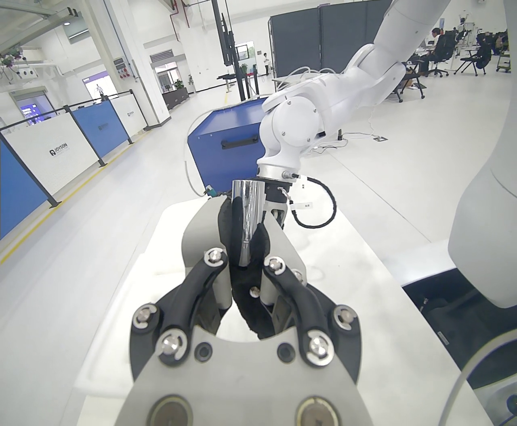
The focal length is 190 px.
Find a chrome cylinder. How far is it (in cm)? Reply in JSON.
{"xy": [246, 193], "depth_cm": 11.2}
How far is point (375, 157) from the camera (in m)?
1.940
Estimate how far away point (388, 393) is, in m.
0.235
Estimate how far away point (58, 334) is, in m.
1.089
